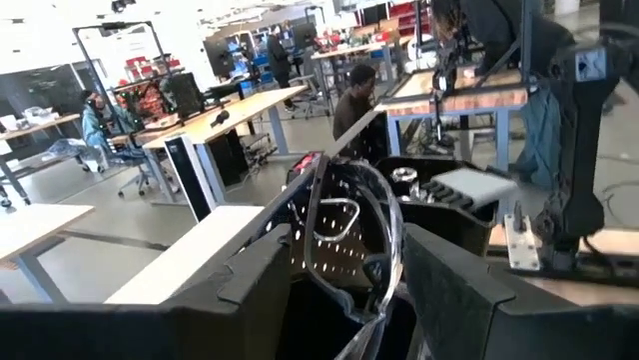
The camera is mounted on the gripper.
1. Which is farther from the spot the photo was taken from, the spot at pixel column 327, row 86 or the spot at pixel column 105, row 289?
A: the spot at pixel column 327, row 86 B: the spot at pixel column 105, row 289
A
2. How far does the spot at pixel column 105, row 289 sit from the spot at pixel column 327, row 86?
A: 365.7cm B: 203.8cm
A
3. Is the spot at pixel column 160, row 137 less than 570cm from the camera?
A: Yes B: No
A
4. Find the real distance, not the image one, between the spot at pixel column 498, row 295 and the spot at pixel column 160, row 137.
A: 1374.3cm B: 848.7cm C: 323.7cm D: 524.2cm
C
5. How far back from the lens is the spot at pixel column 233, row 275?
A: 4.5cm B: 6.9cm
B
